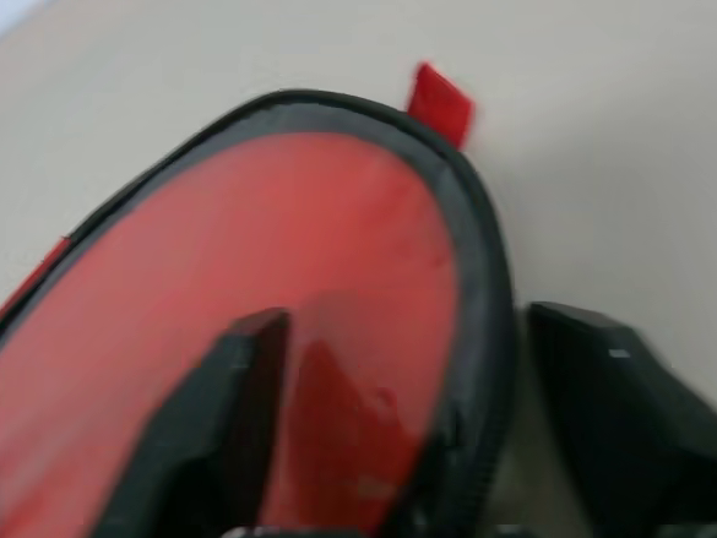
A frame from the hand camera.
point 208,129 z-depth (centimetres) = 18
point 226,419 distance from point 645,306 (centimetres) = 9
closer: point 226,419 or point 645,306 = point 226,419
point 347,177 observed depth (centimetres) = 14
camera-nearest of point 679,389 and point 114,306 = point 679,389
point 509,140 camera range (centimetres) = 14
